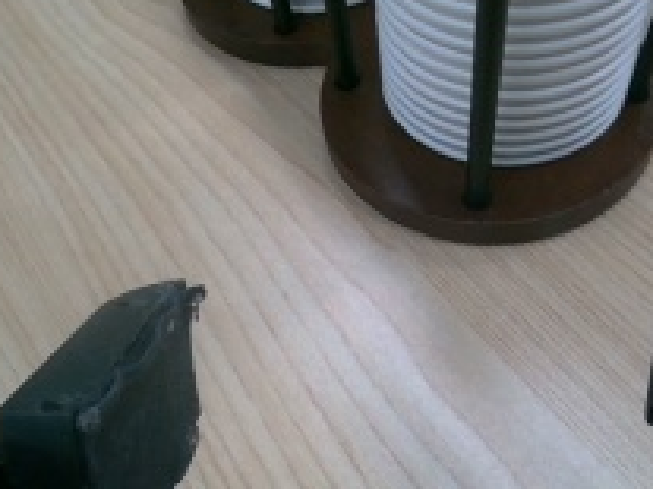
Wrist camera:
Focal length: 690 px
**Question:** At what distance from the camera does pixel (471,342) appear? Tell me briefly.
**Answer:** 7 inches from the camera.

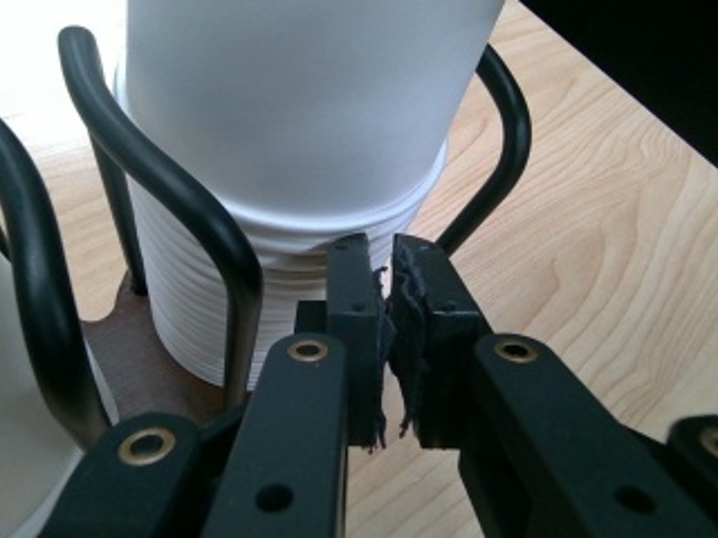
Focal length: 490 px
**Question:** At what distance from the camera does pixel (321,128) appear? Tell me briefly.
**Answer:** 3 inches from the camera.

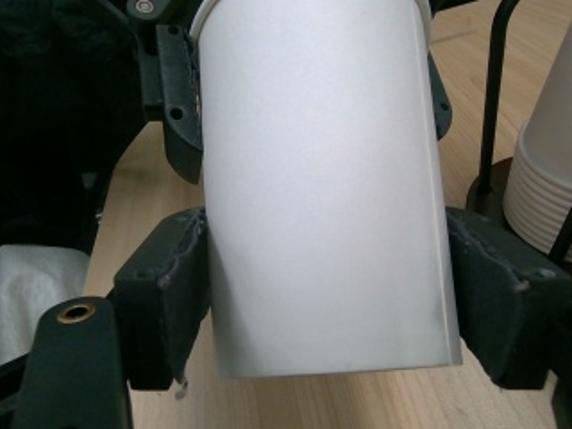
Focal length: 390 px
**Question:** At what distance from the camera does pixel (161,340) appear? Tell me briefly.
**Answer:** 3 inches from the camera.

